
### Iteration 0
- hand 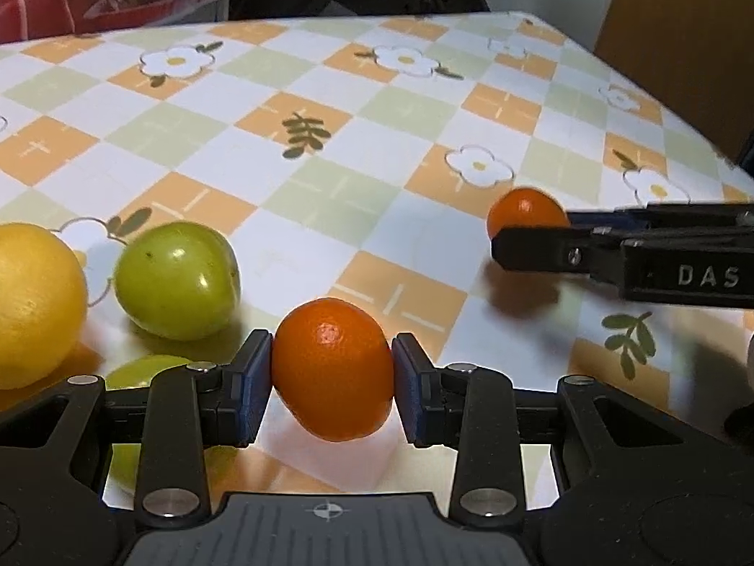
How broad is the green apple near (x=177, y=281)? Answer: 4.7 cm or so.

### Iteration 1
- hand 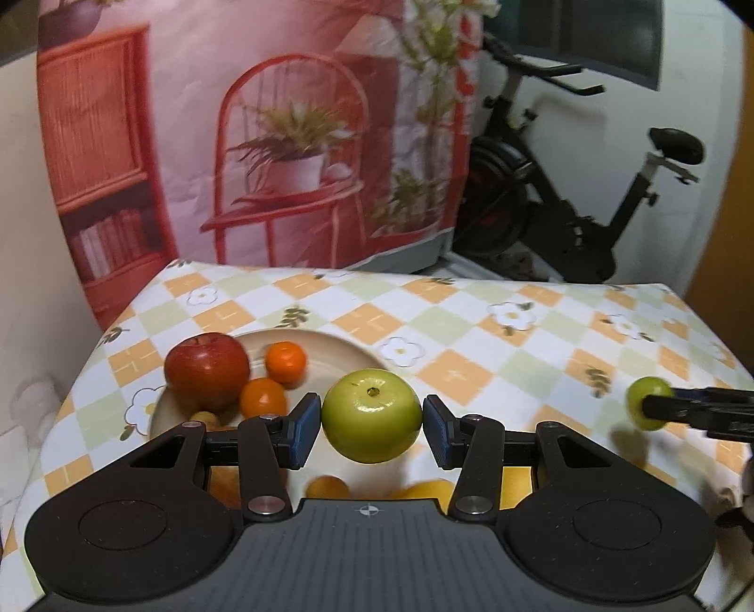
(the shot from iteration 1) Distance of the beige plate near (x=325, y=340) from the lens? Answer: Looks like 31.0 cm.
